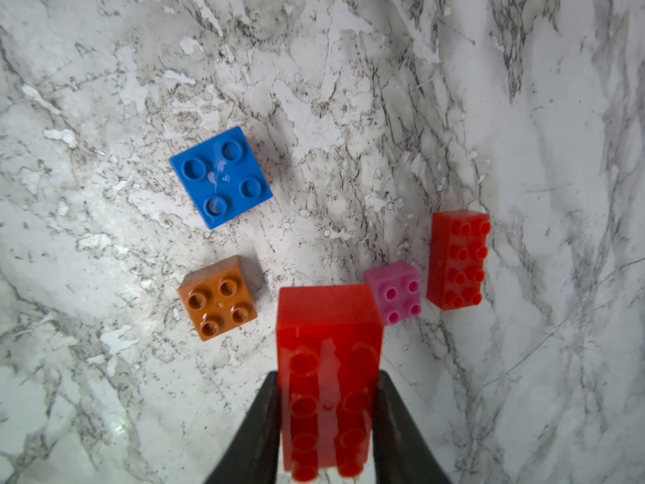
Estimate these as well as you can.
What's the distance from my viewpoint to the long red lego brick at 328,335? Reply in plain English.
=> The long red lego brick at 328,335 has a depth from the camera of 8 centimetres.
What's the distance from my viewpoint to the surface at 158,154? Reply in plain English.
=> The surface at 158,154 has a depth from the camera of 14 centimetres.
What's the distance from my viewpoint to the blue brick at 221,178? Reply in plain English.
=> The blue brick at 221,178 has a depth from the camera of 11 centimetres.
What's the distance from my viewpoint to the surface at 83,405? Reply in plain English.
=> The surface at 83,405 has a depth from the camera of 16 centimetres.
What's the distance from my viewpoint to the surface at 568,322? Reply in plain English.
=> The surface at 568,322 has a depth from the camera of 27 centimetres.
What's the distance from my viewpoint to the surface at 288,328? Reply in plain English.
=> The surface at 288,328 has a depth from the camera of 8 centimetres.
